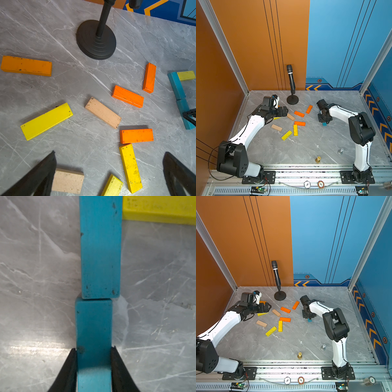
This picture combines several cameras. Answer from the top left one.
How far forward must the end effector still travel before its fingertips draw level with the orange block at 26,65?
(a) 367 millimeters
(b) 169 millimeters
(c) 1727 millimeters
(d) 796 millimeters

(b) 169 millimeters

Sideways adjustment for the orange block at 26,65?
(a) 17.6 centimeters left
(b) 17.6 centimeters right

(a) 17.6 centimeters left

